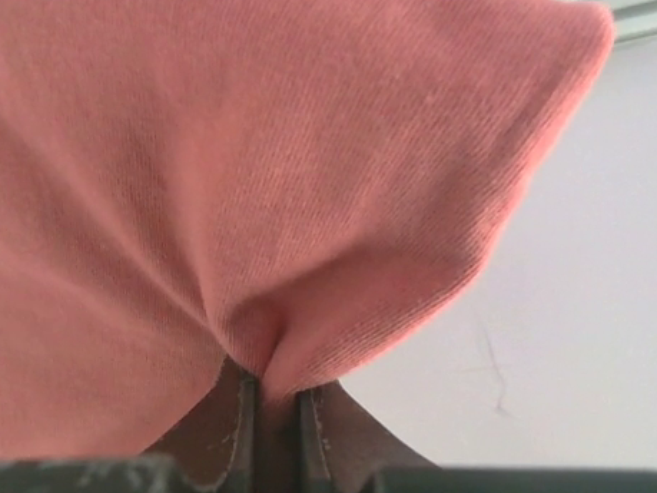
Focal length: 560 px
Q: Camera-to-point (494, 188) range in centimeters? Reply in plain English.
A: 10.1 cm.
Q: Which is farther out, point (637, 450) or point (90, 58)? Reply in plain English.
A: I think point (637, 450).
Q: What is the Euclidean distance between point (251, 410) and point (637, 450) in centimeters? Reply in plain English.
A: About 42.8 cm.
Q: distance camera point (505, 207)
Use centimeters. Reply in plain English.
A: Estimated at 10.2 cm.
